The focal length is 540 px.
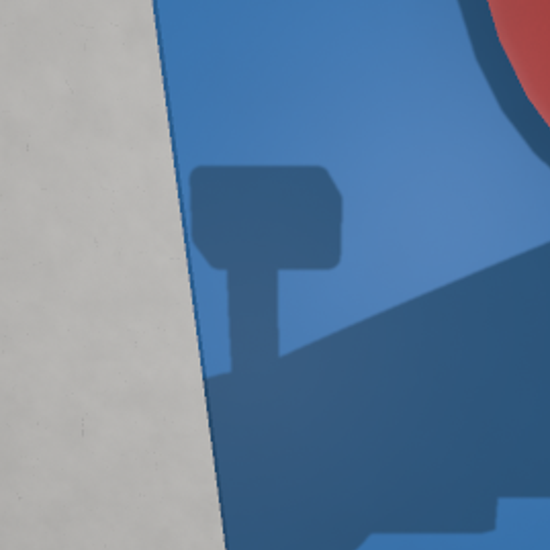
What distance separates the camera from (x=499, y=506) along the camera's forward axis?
0.164m

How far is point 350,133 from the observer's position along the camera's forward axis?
0.163m

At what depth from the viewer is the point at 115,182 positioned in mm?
854

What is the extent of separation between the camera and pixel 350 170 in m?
0.164

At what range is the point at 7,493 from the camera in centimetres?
93.5

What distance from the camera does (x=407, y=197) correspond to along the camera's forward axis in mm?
161

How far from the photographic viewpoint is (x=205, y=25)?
168 millimetres

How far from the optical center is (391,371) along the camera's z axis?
6.55 inches
